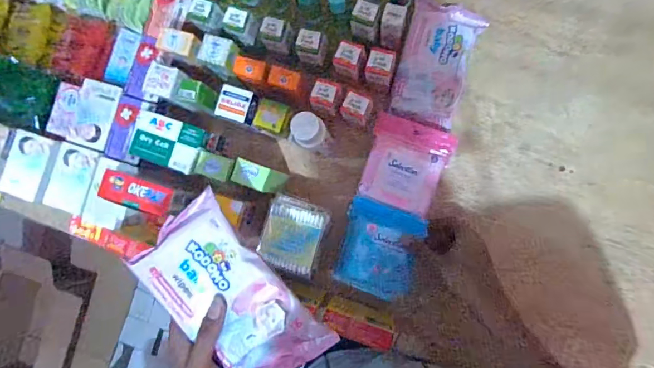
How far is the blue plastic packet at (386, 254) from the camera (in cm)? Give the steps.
Edge pixels: (393, 207), (365, 293)
Actual size: about 11.7 cm
Apparent size = sqrt((393 - 365)^2 + (293 - 207)^2) = 90 px
Focal length: about 410 px
Distance from the camera = focal length * actual size / apparent size = 410 * 11.7 / 90 = 53.3 cm
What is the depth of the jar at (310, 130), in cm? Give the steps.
Edge pixels: (289, 130), (326, 130)
Actual size: about 4.4 cm
Apparent size = 326 - 289 = 37 px
Distance from the camera = focal length * actual size / apparent size = 410 * 4.4 / 37 = 48.8 cm
